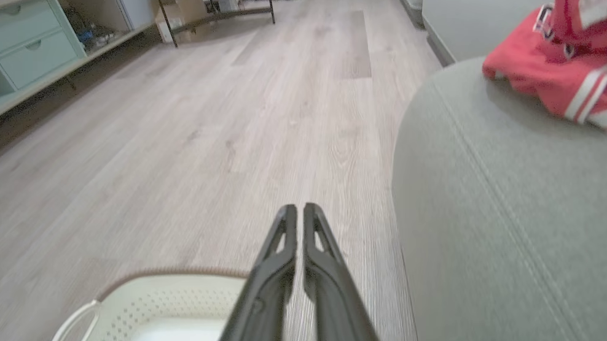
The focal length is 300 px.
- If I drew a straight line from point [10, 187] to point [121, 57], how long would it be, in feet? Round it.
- 5 ft.
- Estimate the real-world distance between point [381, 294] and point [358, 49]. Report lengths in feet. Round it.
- 4 ft.
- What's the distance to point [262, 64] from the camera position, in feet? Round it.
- 5 ft.
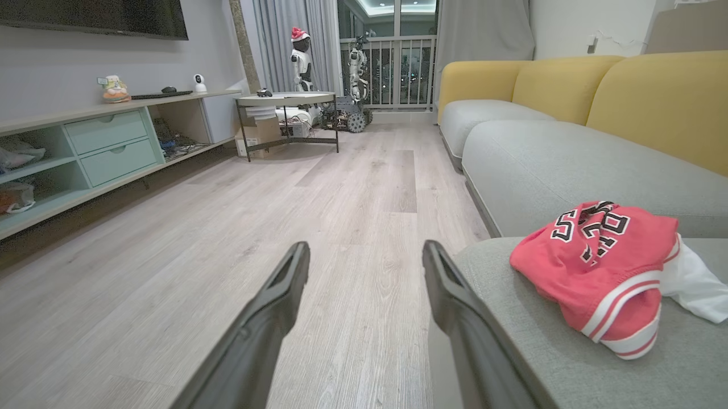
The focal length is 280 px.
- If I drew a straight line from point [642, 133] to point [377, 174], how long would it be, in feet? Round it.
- 4 ft.
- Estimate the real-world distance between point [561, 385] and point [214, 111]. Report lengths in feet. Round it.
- 8 ft.
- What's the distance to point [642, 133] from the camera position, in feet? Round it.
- 4 ft.
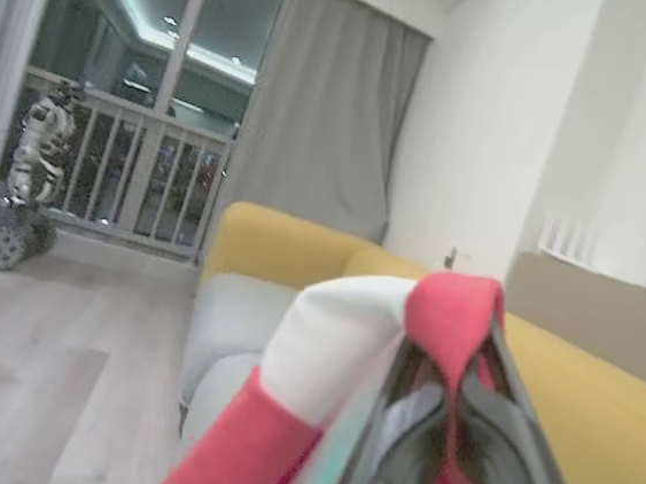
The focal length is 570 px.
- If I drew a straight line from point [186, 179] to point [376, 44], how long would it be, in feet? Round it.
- 5 ft.
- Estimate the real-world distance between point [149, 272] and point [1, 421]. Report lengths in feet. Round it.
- 7 ft.
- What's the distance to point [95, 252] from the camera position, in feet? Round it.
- 13 ft.
